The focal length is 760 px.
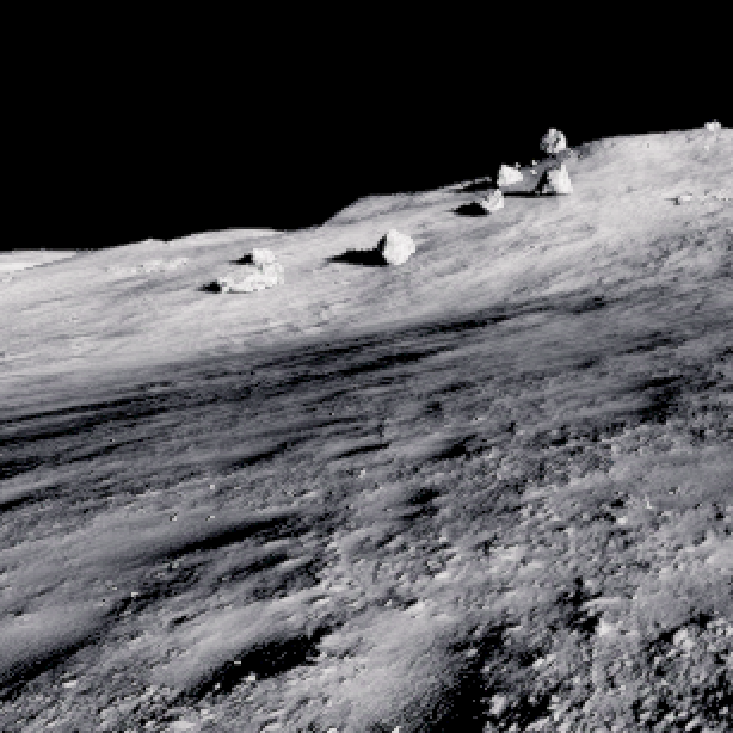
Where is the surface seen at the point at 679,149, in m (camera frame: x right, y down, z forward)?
(32.45, -22.50, 74.15)

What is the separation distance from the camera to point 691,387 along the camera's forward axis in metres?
8.42

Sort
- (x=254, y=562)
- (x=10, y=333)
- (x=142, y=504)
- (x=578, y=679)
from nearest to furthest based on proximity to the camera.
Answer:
(x=578, y=679)
(x=254, y=562)
(x=142, y=504)
(x=10, y=333)

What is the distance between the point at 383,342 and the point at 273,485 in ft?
55.1

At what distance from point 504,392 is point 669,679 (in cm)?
716

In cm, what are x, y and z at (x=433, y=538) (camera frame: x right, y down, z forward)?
(45, 106, 485)

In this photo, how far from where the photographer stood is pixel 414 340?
22545 millimetres

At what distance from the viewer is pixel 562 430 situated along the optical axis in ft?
23.9

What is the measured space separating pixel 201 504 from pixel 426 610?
3045 millimetres

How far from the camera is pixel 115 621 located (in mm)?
4370

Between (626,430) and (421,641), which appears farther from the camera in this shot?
(626,430)

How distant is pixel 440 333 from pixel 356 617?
20194mm

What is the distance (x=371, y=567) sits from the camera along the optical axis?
4549mm

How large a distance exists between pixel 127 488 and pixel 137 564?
2.40 m

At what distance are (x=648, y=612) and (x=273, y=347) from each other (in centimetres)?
2871

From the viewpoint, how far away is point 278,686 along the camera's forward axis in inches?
135

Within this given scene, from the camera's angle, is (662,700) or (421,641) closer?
(662,700)

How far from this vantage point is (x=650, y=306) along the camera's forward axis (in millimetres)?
21575

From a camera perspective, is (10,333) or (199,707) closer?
(199,707)

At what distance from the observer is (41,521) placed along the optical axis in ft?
22.0

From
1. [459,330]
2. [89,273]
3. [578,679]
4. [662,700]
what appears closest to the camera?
[662,700]

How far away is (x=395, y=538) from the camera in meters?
4.96

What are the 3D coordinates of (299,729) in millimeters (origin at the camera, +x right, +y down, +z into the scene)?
(-233, 1388, 3106)
